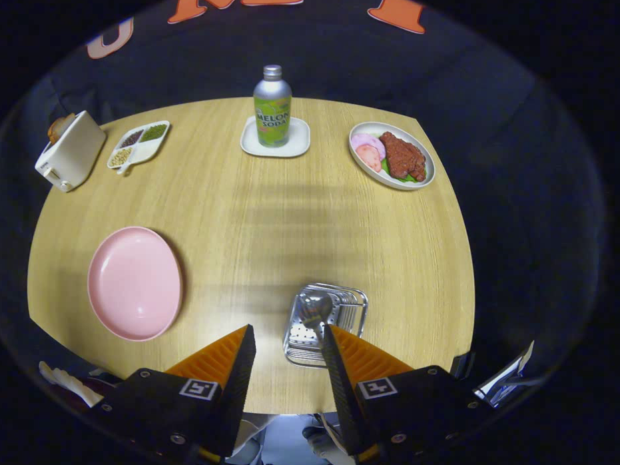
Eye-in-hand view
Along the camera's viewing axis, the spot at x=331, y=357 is 102 millimetres out.
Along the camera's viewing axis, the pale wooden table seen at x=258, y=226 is 331 millimetres out.
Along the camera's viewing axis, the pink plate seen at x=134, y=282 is 258 millimetres out.
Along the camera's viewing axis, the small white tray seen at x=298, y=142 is 403 millimetres out.
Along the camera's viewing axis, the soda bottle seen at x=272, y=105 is 278 millimetres out.
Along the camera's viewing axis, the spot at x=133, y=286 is 256 millimetres out.
